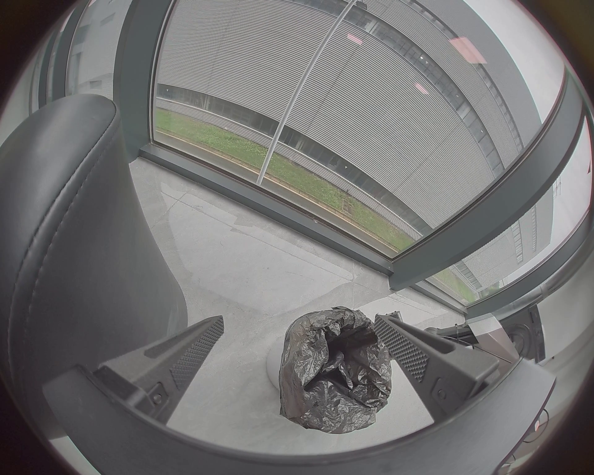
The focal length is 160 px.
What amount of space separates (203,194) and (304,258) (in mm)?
471

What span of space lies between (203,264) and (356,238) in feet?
2.151

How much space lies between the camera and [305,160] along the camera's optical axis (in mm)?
542

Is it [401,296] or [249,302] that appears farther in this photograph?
[401,296]

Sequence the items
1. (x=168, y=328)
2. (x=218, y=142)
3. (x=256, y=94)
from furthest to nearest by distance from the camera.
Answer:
(x=218, y=142)
(x=256, y=94)
(x=168, y=328)

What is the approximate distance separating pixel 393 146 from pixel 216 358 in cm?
81.0

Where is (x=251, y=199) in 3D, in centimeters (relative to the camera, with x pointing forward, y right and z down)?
(60.8, -18.0, -15.4)

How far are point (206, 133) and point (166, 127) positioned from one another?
224mm

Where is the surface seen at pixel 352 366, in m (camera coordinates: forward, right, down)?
(0.292, 0.125, 0.288)

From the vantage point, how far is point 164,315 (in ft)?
0.561

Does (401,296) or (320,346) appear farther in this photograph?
(401,296)

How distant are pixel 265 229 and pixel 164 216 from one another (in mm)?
372

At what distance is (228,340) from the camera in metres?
0.359

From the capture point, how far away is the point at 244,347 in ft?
1.207

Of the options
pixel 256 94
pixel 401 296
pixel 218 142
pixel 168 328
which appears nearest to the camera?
pixel 168 328

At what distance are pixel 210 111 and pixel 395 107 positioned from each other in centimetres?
61.9

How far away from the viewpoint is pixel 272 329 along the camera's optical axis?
1.401 ft

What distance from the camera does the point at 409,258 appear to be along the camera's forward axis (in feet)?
2.348

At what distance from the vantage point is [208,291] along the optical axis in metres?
0.404

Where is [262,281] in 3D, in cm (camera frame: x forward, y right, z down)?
(49.5, -10.8, 13.8)

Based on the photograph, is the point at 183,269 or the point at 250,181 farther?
the point at 250,181

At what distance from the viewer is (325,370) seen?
257mm

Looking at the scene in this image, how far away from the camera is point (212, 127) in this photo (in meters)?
0.486
